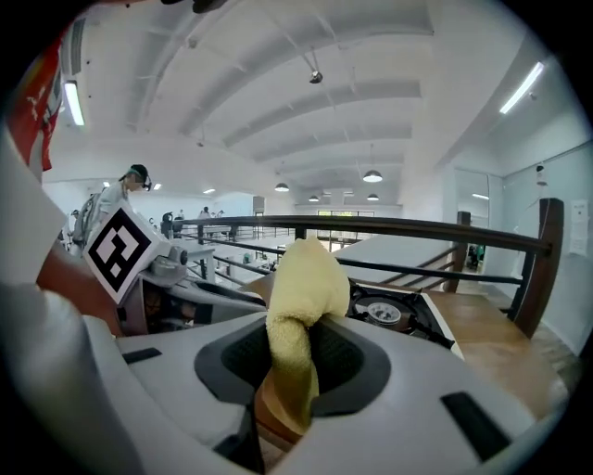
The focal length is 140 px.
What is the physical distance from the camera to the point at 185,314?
0.309ft

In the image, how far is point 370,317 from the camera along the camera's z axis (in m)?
0.23

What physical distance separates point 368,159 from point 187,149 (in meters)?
6.12

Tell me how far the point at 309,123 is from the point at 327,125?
513 mm

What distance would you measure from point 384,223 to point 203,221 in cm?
166.3

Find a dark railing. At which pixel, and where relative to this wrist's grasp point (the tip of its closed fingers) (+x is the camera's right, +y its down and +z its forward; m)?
[371,223], offset (0.363, -0.137, 0.500)

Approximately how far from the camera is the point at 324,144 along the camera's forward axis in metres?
3.90

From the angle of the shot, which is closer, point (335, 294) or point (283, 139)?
point (335, 294)

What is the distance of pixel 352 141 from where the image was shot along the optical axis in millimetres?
3604

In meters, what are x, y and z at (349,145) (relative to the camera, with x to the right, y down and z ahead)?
(1.733, -3.065, 3.779)

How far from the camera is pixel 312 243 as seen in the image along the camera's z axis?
4.53 inches

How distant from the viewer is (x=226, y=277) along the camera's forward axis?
1313 mm

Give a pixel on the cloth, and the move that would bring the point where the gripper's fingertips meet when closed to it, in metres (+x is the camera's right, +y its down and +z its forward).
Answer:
(301, 296), offset (0.011, -0.017, -0.020)

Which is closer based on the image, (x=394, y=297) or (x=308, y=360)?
(x=308, y=360)

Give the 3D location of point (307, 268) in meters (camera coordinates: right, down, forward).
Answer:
(0.009, 0.021, 0.103)

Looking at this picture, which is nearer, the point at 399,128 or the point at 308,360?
the point at 308,360

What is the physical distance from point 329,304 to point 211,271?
1.31 meters

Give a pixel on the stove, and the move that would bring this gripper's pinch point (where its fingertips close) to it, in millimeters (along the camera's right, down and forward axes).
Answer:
(393, 314), offset (200, 91, 116)

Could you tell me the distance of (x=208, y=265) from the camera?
109.5 centimetres

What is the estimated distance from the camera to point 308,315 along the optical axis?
0.262ft
